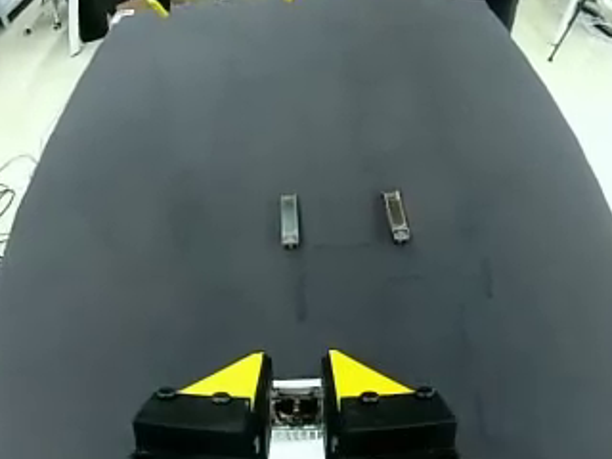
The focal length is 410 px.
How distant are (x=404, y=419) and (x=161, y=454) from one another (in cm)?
5.3

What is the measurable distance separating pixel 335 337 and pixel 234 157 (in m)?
0.215

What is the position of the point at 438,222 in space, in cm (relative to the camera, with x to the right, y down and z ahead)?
(12.2, -0.6, 35.9)

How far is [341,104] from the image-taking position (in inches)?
17.72

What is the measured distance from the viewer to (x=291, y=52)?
0.511 m

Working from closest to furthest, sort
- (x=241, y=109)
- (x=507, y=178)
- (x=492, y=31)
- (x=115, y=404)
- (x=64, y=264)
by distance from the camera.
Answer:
(x=115, y=404) → (x=64, y=264) → (x=507, y=178) → (x=241, y=109) → (x=492, y=31)

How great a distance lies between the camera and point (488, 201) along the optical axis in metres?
0.368

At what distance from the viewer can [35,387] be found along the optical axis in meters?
0.285

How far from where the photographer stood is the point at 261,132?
17.02 inches

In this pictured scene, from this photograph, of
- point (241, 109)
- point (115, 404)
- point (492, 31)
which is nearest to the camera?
point (115, 404)

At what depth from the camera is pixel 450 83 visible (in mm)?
466

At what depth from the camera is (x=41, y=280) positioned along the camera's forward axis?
13.50 inches

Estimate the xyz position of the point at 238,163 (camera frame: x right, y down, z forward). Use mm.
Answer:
(-70, -68, 411)

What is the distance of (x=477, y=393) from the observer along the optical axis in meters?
0.275

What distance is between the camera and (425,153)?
40.5 cm

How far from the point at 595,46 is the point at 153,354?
9.325 feet

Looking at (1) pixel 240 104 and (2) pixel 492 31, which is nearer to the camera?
(1) pixel 240 104

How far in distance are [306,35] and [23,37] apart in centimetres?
287.2

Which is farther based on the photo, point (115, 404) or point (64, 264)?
point (64, 264)

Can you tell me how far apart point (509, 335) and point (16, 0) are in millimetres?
3894

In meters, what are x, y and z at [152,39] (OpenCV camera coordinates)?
(-0.245, -0.299, 0.558)

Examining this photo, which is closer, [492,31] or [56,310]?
[56,310]

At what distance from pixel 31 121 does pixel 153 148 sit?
1774 millimetres
